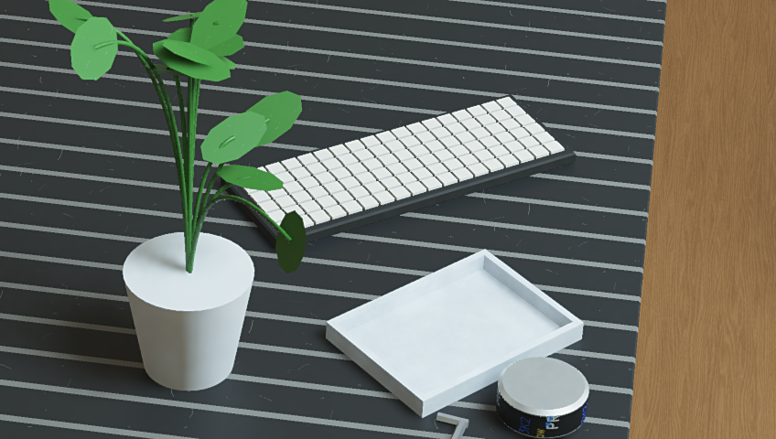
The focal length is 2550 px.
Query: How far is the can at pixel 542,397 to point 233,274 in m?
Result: 0.31 m
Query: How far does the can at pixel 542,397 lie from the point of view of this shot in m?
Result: 2.35 m
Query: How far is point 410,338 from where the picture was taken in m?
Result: 2.46 m
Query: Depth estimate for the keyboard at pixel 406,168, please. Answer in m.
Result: 2.68 m
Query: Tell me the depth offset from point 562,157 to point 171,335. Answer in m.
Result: -0.37 m
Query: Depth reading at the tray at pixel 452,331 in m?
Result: 2.47 m
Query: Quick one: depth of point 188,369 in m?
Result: 2.37 m
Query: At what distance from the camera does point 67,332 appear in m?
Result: 2.45 m
